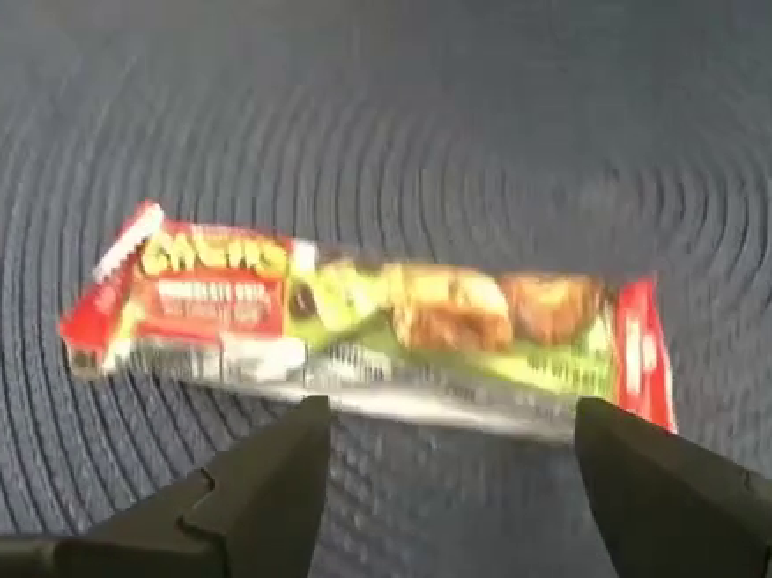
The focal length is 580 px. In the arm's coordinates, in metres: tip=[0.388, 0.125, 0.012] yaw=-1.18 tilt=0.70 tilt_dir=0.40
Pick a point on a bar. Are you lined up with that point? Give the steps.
Bar: pixel (365, 318)
Spot straight below the gripper: (447, 436)
Gap right in the image: about -0.017 m
Gap up in the image: about 0.023 m
Image right, in the arm's axes = (cos(yaw), sin(yaw)) = (cos(-1.18), sin(-1.18)) = (0.381, -0.925)
Image up, in the arm's axes = (-sin(yaw), cos(yaw)) = (0.925, 0.381)
Move = gap right * image right + gap up * image up = -0.017 * (0.381, -0.925) + 0.023 * (0.925, 0.381) = (0.015, 0.024) m
Target = tip + move = (0.388, 0.125) + (0.015, 0.024) = (0.403, 0.149) m
Length of the move = sqrt(0.015^2 + 0.024^2) = 0.028 m
Lined up (within 0.02 m)? 0.028 >= 0.02, so no
